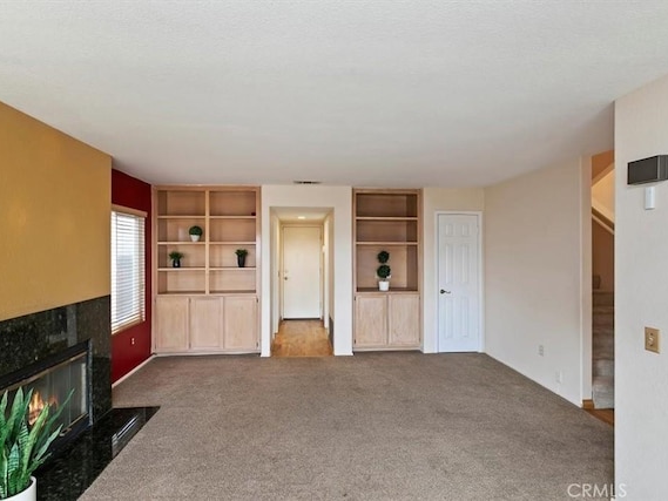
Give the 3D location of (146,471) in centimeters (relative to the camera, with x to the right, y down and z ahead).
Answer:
(-129, 151, 245)

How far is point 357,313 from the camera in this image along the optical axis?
5.40 m

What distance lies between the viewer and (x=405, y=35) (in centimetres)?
150

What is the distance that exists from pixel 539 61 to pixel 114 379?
4.78 meters

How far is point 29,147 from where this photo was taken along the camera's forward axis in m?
2.42

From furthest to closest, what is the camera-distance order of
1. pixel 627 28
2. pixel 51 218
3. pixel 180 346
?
1. pixel 180 346
2. pixel 51 218
3. pixel 627 28

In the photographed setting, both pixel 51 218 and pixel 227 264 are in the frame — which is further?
pixel 227 264

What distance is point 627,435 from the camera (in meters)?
2.09

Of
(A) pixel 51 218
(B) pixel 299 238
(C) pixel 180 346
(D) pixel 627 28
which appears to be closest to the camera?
(D) pixel 627 28

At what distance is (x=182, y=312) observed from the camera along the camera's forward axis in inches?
202

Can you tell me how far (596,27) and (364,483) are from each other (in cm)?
270

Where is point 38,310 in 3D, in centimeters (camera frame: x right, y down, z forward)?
(-206, 42, 247)

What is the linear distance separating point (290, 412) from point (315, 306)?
16.3ft

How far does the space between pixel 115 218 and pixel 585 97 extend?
4.51 metres

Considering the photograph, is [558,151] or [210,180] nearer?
[558,151]

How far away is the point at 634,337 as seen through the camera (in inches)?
81.1

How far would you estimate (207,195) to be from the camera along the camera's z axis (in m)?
5.20

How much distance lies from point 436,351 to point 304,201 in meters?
2.94

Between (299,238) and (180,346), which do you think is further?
(299,238)

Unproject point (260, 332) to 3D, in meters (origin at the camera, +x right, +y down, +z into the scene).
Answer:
(-1.07, 1.19, 5.20)

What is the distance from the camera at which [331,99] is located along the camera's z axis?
215cm

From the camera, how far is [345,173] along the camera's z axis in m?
4.29

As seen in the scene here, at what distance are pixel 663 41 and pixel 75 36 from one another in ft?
8.16
